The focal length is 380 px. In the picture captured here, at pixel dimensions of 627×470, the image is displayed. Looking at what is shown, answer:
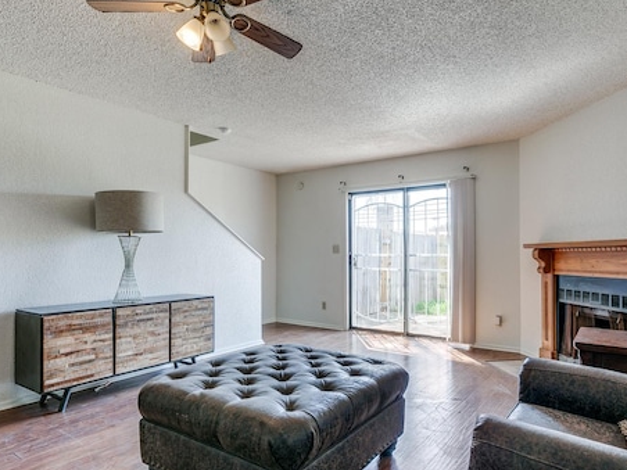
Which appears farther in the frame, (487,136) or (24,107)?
(487,136)

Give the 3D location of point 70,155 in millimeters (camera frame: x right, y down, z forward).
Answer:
(-1937, -635, 3400)

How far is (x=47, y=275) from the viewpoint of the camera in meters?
3.24

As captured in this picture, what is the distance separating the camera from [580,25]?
207 cm

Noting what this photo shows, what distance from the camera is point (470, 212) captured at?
4478mm

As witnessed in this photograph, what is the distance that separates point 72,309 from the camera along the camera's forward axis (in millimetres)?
2926

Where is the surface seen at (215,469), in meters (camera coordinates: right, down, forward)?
(-0.39, 0.97, 1.63)

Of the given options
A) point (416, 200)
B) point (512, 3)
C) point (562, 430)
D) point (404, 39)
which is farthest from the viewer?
point (416, 200)

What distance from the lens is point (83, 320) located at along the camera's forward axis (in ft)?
9.62

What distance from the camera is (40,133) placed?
129 inches

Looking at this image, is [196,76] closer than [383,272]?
Yes

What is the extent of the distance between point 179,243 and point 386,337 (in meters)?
2.82

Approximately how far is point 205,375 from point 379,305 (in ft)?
12.3

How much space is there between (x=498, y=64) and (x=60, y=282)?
3.69 meters

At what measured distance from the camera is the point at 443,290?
190 inches

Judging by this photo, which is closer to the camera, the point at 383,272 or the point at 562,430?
the point at 562,430

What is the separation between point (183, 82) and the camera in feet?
10.3

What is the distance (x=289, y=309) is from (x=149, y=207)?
11.4ft

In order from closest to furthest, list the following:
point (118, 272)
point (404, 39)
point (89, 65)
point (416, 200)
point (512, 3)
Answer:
point (512, 3) < point (404, 39) < point (89, 65) < point (118, 272) < point (416, 200)

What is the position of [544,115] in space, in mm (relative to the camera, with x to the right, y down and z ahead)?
(2219, -1141, 3459)

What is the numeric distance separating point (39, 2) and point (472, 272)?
4355 millimetres

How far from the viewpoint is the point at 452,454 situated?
2.05m

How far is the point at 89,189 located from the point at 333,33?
2.44m
